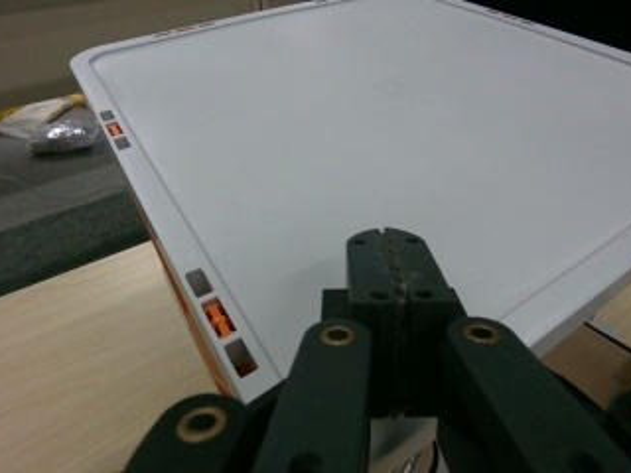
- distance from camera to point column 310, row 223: 11.7 centimetres.
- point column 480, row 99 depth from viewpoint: 18.3 centimetres.
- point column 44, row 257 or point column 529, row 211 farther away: Point column 44, row 257.
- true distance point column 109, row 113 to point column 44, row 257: 128.7 centimetres.
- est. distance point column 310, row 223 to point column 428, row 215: 3.3 centimetres.
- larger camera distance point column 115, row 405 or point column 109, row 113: Point column 115, row 405.
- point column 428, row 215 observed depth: 11.9 centimetres.
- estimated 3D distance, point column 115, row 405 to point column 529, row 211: 26.9 centimetres.
